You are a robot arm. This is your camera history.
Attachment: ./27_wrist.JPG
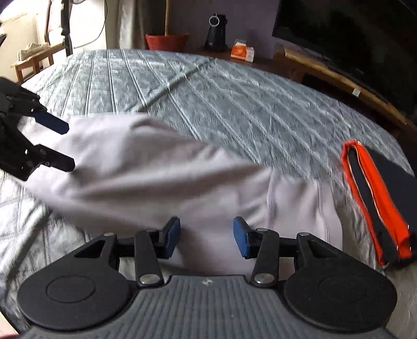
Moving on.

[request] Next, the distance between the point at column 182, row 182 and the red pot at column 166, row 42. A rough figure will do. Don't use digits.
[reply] one hundred four centimetres
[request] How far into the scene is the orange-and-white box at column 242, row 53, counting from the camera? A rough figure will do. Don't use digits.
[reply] ninety-one centimetres
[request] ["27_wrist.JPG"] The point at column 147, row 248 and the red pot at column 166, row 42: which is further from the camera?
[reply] the red pot at column 166, row 42
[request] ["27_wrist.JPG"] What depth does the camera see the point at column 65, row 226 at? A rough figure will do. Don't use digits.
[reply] fourteen centimetres
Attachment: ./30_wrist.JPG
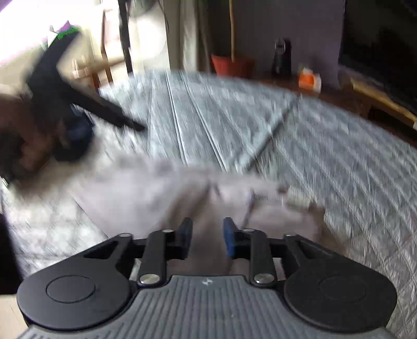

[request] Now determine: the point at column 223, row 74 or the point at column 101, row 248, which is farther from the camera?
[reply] the point at column 223, row 74
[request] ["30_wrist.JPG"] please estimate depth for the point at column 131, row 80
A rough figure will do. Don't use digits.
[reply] forty-four centimetres
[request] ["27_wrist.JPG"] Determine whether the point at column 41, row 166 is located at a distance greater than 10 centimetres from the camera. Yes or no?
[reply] yes
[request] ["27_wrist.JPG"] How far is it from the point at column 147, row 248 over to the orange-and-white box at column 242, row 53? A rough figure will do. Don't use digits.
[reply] one hundred thirteen centimetres
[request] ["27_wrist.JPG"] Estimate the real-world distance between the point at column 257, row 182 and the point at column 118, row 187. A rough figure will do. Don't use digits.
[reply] twelve centimetres
